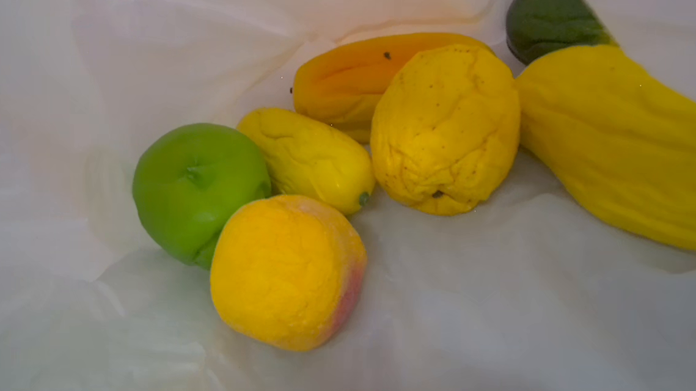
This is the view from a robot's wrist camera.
Is it false that the green apple sits right of the photo's centre?
yes

If you stood in front of the camera looking at it, would the green apple be on your left?
no

After turning this image a quarter turn clockwise, is the yellow-orange round fruit @ (x=286, y=274) below or above the long yellow fruit @ (x=671, y=157)?
above

If the only one of the long yellow fruit @ (x=671, y=157) and the dark green fruit @ (x=549, y=17) left unmoved is the one nearest the lens, is the dark green fruit @ (x=549, y=17) left unmoved?
no

If this picture were rotated 180 degrees, would the yellow-orange round fruit @ (x=286, y=274) end up to the left or right of the dark green fruit @ (x=549, y=17)?
right

